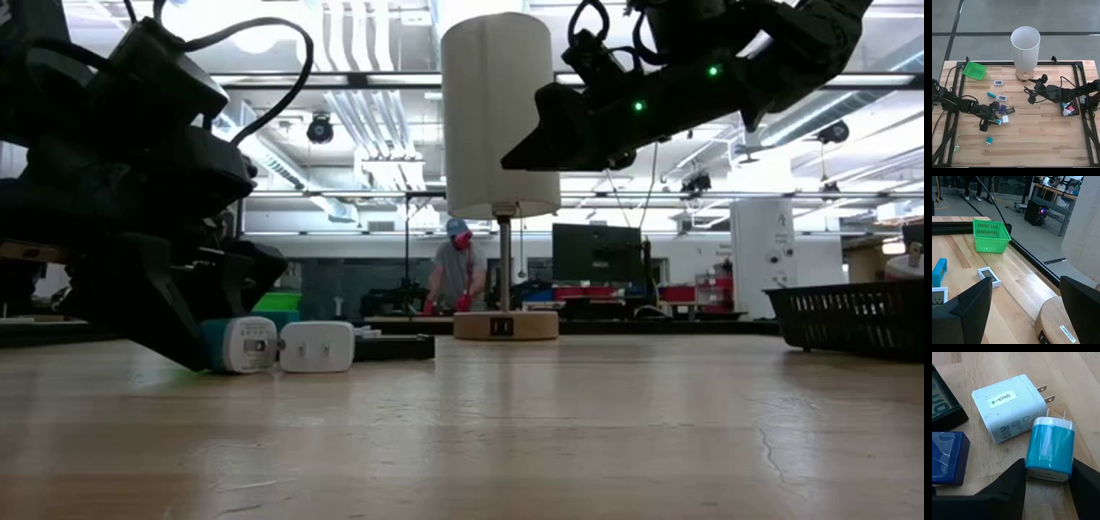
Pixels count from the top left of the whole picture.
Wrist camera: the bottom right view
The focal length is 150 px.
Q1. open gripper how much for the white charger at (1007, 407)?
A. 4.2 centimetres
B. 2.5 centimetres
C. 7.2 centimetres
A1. A

